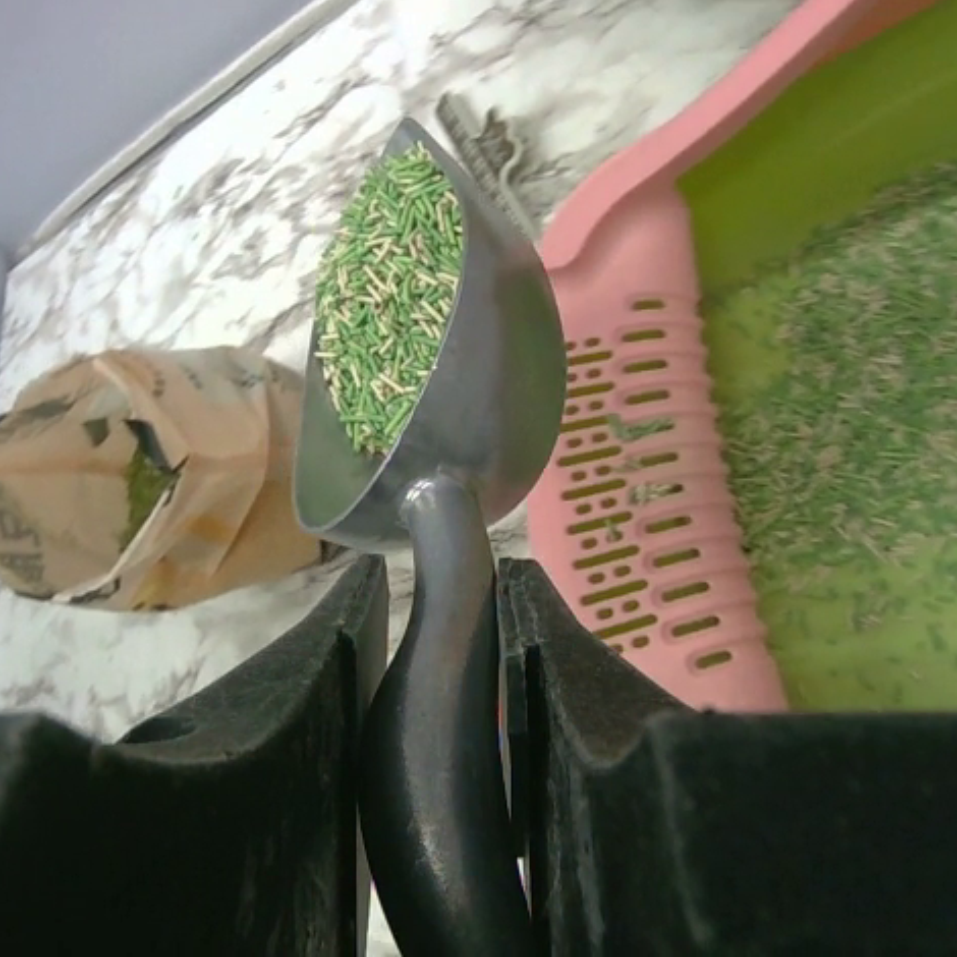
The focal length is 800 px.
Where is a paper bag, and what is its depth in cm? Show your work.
Position in the image: (133, 483)
Opposite edges: (69, 364), (74, 604)
Size in pixels = sqrt((74 - 69)^2 + (604 - 364)^2) = 240 px
True size: about 10.5 cm
Distance from the camera = focal length * true size / size in pixels = 800 * 10.5 / 240 = 35.0 cm
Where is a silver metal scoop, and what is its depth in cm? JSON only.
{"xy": [471, 453], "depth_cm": 15.3}
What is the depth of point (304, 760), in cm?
7.2
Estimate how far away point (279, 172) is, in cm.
61.8
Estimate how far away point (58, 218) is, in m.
0.868
